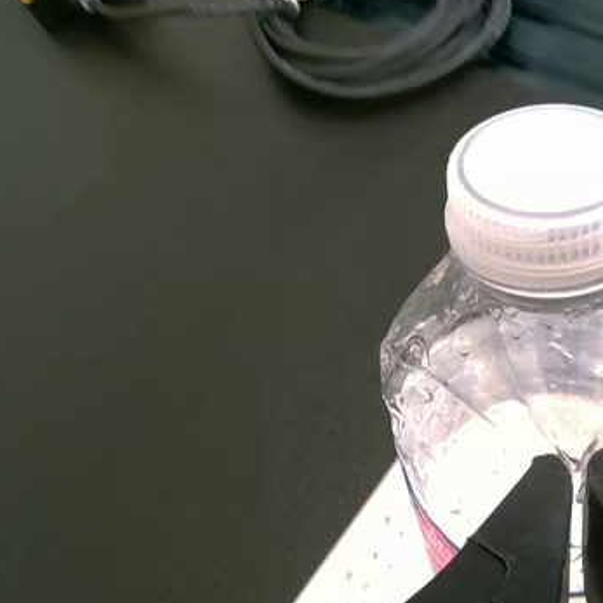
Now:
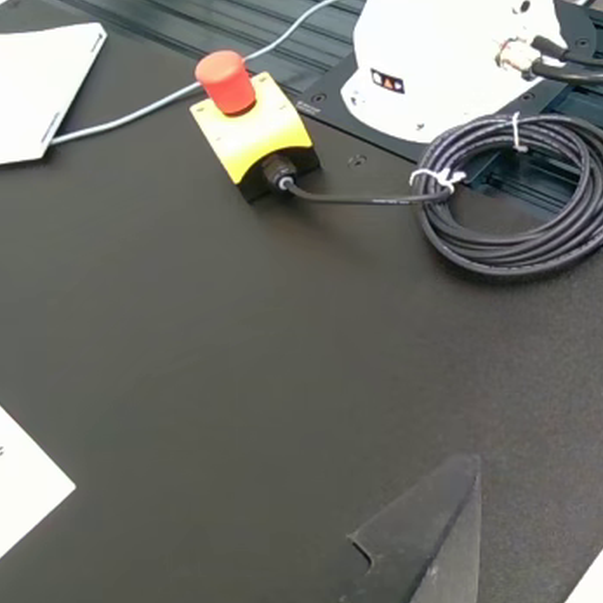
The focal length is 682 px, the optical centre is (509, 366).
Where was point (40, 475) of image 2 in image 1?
out of view
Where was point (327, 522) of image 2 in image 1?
[145, 385]
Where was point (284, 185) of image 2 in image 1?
[88, 4]
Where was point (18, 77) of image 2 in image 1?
out of view
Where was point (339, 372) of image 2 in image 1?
[161, 217]
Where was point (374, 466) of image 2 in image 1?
[203, 319]
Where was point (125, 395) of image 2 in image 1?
out of view
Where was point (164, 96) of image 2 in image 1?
out of view
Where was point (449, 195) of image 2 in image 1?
[294, 14]
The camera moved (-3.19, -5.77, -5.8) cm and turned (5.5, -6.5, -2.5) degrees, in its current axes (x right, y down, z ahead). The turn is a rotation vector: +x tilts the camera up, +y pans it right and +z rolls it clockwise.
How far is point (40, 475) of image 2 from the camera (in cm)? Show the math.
Match in image 1: out of view, so can't triangulate
Estimated depth ≈ 45.2 cm
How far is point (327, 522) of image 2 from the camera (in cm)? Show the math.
Match in image 1: (145, 385)
Lens distortion: small
Without the rotation = (145, 385) rotated by (-5.5, 6.5, 2.5) degrees = (235, 435)
Parallax in x = 235 − 327 = -92 px
Pixels from centre = 235 − 509 = -274 px
Depth = (focal length × move right − pixels from centre × move ahead) ÷ parallax = (682 × (-3.19) − (-274) × (-5.8)) ÷ (-92) = (-2175.58 − 1589.2) ÷ (-92) = -3764.78 ÷ (-92) = 40.9 cm
